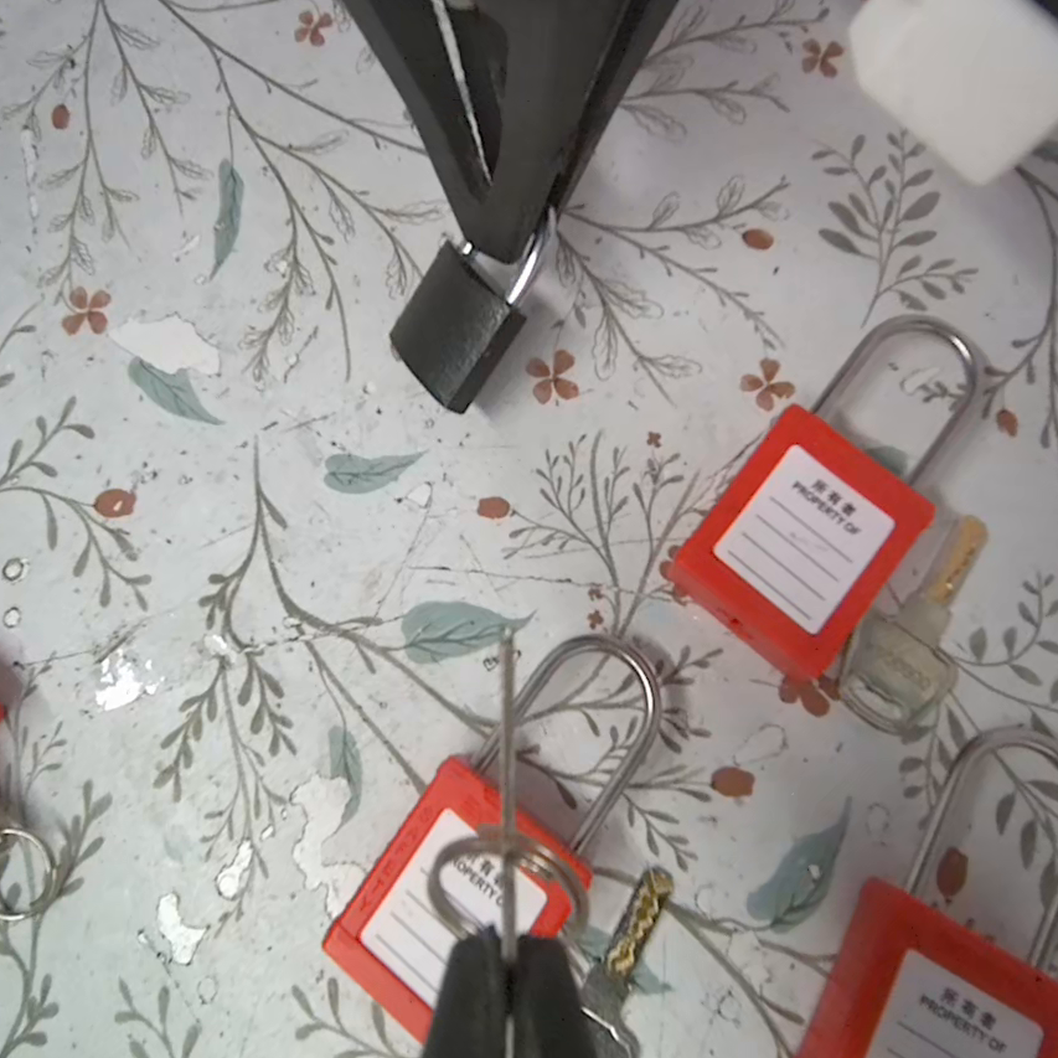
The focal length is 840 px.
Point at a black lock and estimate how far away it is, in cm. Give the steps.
Location: (455, 336)
Edges: (428, 268), (523, 326)
Apparent size = sqrt((523 - 428)^2 + (326 - 268)^2) = 111 px
True size ≈ 2.8 cm
Distance from the camera = focal length * true size / apparent size = 840 * 2.8 / 111 = 21.2 cm
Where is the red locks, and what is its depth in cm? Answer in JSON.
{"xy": [806, 537], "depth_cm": 18.2}
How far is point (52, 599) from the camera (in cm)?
21.6
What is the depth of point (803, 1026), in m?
0.179
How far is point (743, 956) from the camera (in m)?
0.183
